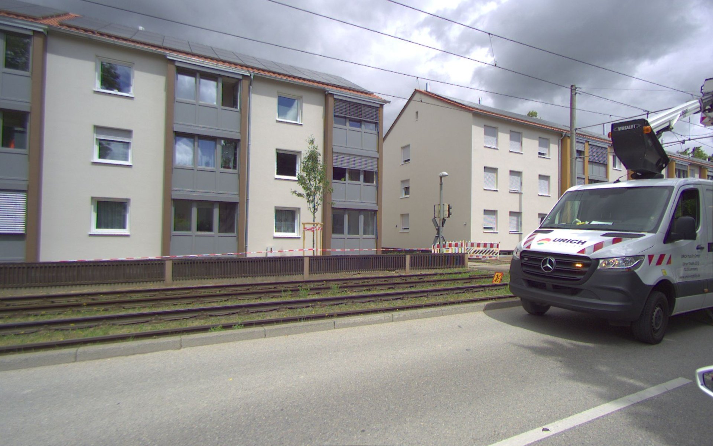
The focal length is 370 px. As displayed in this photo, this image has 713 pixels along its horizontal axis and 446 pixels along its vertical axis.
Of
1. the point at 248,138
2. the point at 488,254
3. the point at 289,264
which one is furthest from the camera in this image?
the point at 488,254

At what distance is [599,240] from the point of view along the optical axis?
5.24m

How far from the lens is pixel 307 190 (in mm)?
14687

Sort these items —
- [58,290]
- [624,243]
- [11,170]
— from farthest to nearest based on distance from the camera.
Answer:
[11,170] → [58,290] → [624,243]

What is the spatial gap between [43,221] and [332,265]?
10568mm

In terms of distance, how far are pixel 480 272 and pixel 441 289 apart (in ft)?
12.9

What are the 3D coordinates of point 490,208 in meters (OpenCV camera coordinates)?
(8.55, -1.08, 23.88)

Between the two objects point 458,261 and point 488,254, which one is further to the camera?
point 488,254

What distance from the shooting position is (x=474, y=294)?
347 inches

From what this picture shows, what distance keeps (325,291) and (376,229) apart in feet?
33.6

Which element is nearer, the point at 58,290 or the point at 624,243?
the point at 624,243

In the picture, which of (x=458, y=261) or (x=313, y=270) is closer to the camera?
(x=313, y=270)

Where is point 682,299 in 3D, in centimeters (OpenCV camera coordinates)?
(468, 102, 529)

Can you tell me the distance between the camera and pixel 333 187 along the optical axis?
59.3ft

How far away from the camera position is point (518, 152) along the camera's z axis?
2498 centimetres

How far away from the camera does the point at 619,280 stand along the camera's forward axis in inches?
187

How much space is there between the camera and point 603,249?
4842 millimetres

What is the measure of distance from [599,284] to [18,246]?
1674 centimetres

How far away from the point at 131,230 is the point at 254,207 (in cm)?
486

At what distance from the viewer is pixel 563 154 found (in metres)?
26.7

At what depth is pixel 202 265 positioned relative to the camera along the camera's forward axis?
34.2 ft

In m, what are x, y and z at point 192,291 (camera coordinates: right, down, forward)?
(-4.21, 1.60, 9.21)

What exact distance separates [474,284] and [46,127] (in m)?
15.6
